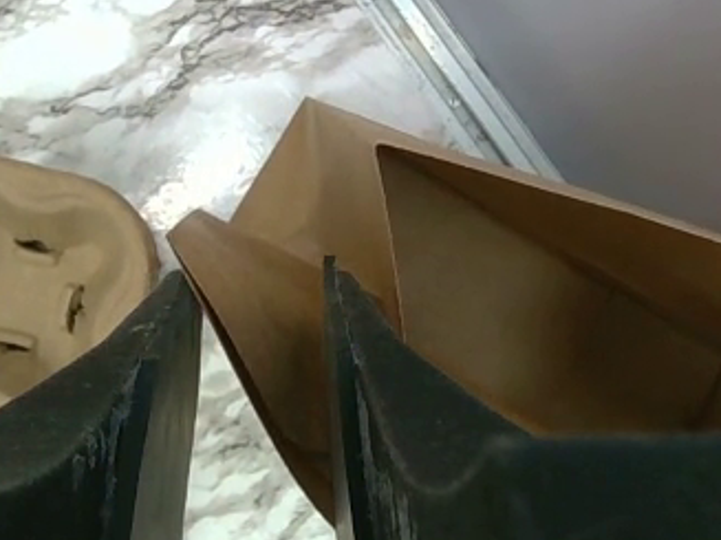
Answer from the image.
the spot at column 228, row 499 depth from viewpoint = 42.7 centimeters
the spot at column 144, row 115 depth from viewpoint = 42.3 centimeters
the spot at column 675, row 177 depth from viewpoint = 41.6 centimeters
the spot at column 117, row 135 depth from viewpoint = 42.0 centimeters
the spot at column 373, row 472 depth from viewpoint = 7.3 centimeters
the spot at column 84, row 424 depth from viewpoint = 8.2 centimeters
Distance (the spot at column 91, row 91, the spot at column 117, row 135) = 2.6 centimeters
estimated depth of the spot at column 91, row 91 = 41.8 centimeters
